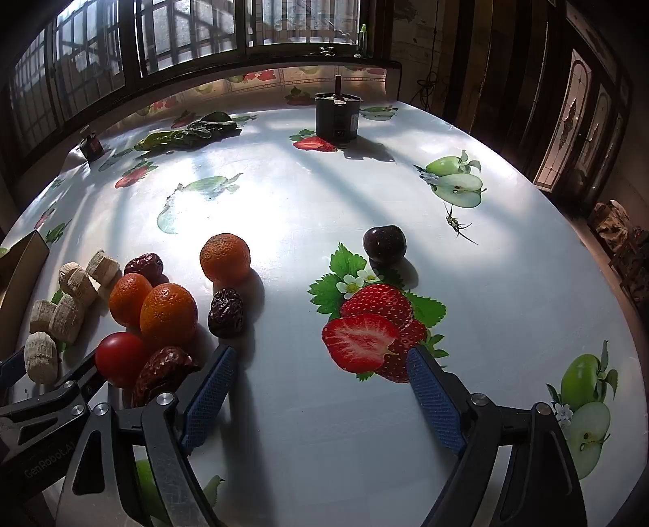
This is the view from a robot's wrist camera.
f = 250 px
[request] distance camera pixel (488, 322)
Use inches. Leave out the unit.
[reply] 5.1
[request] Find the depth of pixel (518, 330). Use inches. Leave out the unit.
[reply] 4.9
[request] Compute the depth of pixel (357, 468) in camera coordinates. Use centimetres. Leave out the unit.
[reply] 8.6
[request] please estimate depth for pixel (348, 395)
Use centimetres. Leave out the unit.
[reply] 10.8
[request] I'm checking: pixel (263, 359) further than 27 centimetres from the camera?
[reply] No
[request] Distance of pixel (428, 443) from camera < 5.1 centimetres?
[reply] No
